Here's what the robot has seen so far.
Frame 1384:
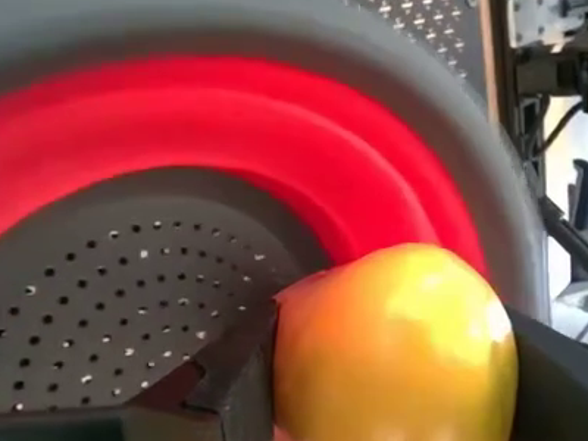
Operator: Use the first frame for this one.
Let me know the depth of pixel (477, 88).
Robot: approximately 265 mm
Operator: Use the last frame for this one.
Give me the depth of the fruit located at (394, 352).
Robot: approximately 74 mm
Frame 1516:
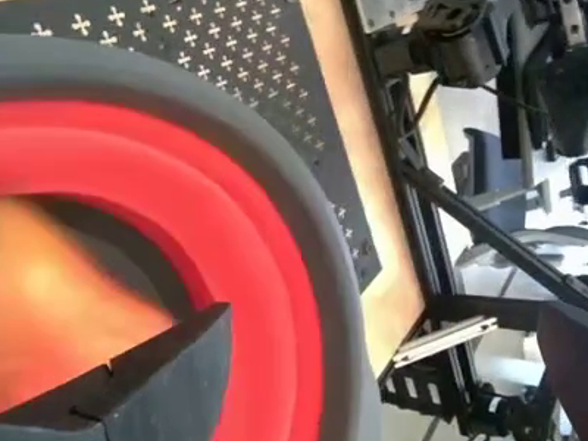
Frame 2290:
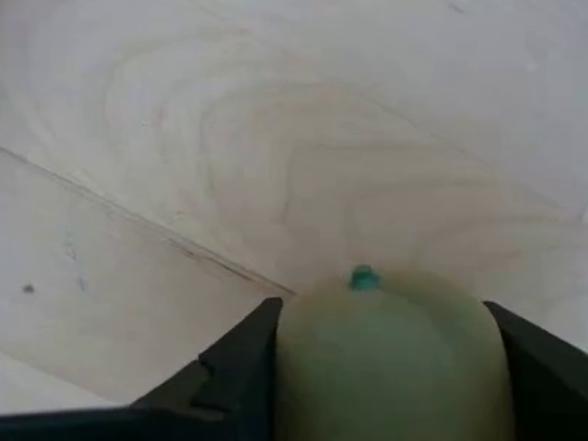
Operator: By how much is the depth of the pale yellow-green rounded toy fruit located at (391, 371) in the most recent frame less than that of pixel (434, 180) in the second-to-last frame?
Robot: 523 mm
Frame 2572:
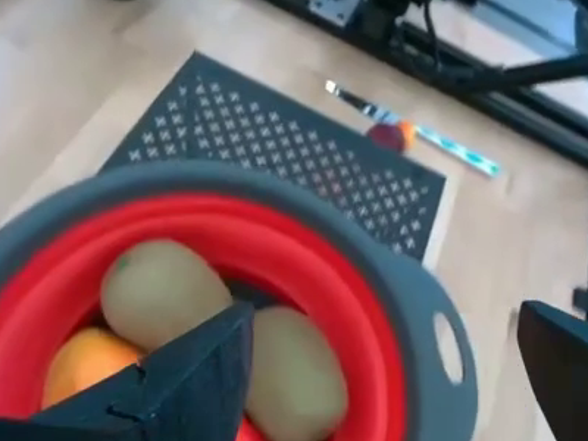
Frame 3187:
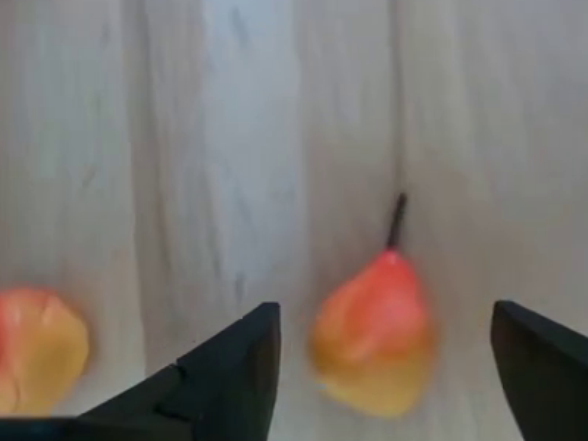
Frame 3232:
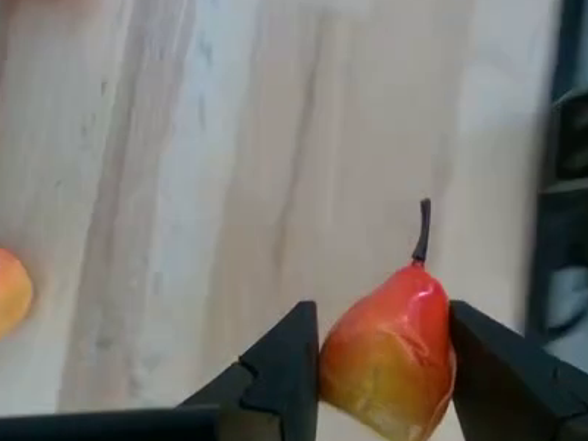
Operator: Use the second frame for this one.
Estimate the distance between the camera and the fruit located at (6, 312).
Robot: approximately 150 mm
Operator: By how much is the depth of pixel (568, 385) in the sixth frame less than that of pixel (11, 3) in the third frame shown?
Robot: 38 mm
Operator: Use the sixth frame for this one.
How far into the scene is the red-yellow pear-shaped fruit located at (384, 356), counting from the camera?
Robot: approximately 87 mm
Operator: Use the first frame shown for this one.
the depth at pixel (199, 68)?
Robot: approximately 88 mm
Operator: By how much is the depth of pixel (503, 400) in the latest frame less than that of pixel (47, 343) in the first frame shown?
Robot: 70 mm
